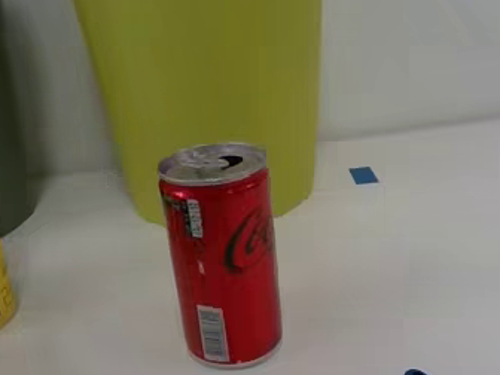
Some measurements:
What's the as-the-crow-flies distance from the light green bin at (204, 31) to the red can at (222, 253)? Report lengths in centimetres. 17.4 centimeters
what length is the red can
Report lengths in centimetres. 11.0 centimeters
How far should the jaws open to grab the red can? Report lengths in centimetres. 4.9 centimeters
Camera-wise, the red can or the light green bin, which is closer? the red can
